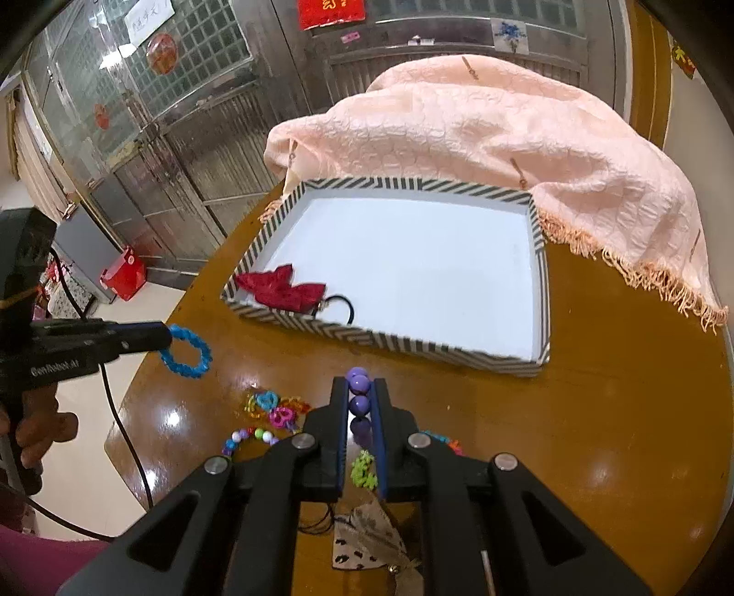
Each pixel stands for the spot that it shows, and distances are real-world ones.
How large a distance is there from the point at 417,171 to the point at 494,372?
0.312m

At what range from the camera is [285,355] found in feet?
0.903

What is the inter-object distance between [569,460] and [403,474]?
0.196m

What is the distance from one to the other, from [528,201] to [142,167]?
1633 millimetres

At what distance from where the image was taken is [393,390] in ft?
0.757

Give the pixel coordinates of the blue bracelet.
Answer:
[185,351]

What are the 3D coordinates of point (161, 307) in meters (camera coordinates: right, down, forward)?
(-1.437, -0.040, 1.728)

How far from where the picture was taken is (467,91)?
336 mm

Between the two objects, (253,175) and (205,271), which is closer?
(205,271)

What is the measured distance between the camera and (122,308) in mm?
1919

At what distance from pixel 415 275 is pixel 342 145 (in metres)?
0.258

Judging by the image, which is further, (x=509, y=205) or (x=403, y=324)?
(x=509, y=205)

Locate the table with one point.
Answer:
(596,412)

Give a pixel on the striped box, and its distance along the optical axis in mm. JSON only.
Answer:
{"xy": [543, 293], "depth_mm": 212}

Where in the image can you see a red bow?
(280, 289)

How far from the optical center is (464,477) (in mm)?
65

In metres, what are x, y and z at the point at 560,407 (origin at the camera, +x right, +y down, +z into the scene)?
(0.174, 0.080, 0.183)

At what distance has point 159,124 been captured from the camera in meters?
0.749

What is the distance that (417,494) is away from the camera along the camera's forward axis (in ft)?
0.216

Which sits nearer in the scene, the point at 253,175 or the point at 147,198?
the point at 253,175

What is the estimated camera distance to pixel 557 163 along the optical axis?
0.836 ft
